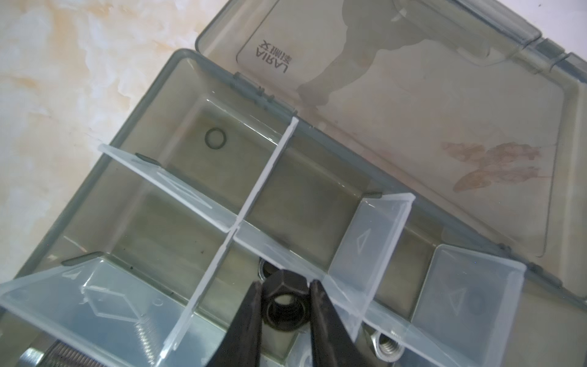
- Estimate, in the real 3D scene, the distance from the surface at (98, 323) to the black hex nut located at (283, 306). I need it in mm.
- 85 mm.
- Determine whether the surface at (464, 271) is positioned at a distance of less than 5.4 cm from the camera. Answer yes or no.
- No.
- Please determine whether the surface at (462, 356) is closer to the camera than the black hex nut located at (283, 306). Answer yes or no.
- No.
